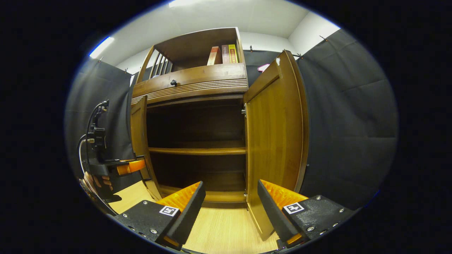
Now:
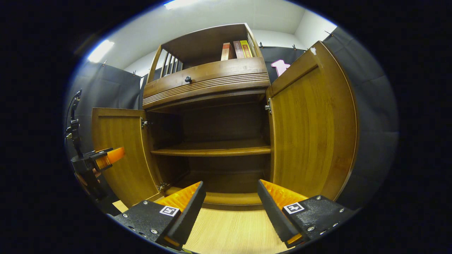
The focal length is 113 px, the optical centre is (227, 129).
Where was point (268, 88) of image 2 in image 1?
[245, 93]
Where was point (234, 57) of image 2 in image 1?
[220, 61]
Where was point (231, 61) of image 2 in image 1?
[215, 66]
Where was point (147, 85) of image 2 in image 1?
[136, 85]
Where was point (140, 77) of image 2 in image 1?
[131, 75]
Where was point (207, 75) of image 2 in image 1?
[192, 79]
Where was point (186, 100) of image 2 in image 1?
[171, 102]
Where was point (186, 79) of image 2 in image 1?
[172, 82]
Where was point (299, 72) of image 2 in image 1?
[266, 81]
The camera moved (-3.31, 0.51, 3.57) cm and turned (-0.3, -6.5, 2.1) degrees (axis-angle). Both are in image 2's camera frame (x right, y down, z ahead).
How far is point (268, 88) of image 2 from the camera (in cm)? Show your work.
Match in image 1: (245, 93)
Lens distortion: too large to triangulate
Estimated depth ≈ 32.9 cm
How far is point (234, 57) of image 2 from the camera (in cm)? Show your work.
Match in image 1: (220, 61)
Lens distortion: too large to triangulate
Estimated depth ≈ 58.0 cm
